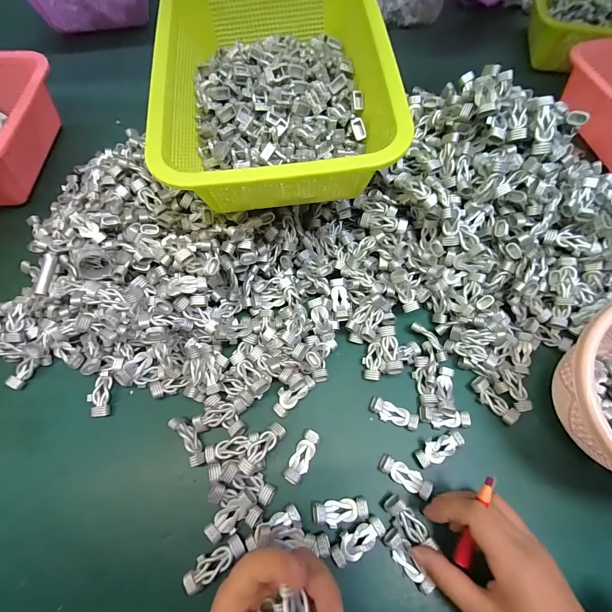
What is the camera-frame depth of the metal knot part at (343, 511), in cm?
24.6
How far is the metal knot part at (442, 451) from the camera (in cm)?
26.5
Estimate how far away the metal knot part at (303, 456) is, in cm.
26.4
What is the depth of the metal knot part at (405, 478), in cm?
25.6
